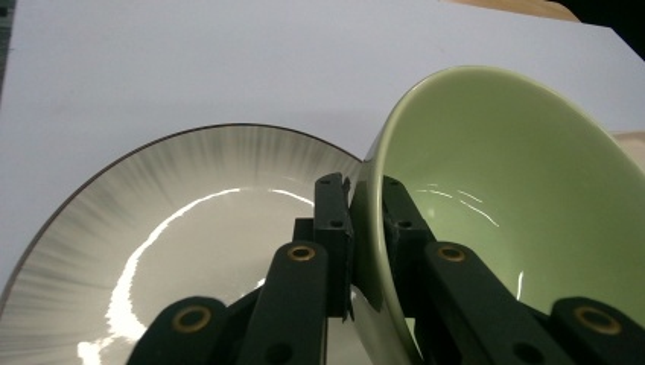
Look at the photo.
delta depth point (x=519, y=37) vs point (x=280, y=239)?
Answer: Approximately 24.8 centimetres.
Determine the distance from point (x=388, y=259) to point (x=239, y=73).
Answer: Approximately 20.6 centimetres.
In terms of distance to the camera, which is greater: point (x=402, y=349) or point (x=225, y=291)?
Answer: Point (x=225, y=291).
